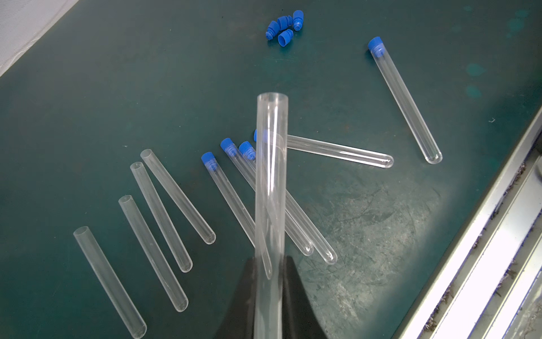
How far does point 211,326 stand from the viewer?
19.6cm

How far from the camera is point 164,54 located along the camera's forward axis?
298 millimetres

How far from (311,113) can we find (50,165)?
38.3cm

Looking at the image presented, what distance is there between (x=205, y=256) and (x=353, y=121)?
0.737 feet

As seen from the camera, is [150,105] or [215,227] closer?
[215,227]

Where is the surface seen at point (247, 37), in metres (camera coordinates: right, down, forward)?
(-0.031, -0.178, 0.282)

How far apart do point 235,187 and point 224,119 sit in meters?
0.088

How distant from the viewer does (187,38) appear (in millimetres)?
299

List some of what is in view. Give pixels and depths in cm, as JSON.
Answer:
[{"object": "scuffed dark-green mat", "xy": [87, 102], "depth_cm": 29.9}]

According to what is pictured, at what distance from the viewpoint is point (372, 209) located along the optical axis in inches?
7.87

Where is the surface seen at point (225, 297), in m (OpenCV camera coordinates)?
(-0.045, 0.131, 0.200)

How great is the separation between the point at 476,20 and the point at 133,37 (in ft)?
1.622

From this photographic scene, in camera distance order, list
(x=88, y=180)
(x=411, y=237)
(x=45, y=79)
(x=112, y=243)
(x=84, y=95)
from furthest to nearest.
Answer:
(x=45, y=79)
(x=84, y=95)
(x=88, y=180)
(x=112, y=243)
(x=411, y=237)

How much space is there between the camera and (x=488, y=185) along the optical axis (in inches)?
7.45

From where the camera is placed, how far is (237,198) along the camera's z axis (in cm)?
22.4

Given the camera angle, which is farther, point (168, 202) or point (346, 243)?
point (168, 202)

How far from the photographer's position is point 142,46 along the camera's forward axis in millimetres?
311

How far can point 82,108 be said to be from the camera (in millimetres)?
298
